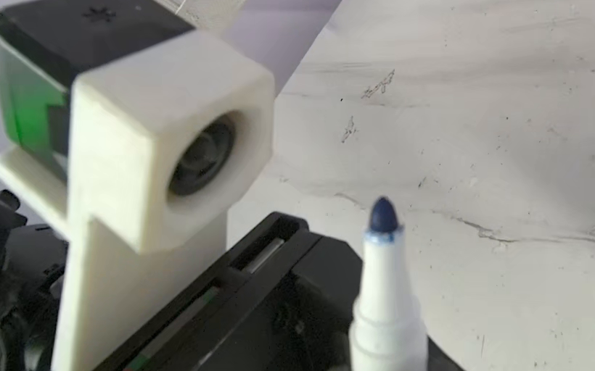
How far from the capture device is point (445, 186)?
0.384 metres

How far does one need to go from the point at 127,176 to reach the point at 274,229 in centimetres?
8.9

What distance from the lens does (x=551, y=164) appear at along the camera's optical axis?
1.032 ft

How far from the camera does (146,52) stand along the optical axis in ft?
0.296

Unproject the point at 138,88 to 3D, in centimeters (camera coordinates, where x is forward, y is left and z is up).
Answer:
(8.5, 2.5, 1.5)

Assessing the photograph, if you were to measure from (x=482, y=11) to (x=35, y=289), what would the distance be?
15.03 inches

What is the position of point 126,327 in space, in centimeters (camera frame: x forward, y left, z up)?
(14.1, 4.1, -3.3)

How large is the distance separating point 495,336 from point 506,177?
0.102 m

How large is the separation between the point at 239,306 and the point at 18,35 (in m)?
0.084

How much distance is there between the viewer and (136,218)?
0.302 feet

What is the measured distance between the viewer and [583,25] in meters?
0.323

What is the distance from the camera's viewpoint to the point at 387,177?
44.1 centimetres

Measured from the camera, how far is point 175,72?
9.0 cm

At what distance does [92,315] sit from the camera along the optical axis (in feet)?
0.413

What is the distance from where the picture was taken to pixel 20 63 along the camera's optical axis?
0.085 m

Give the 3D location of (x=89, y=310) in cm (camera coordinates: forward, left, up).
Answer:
(12.4, 4.4, -2.5)
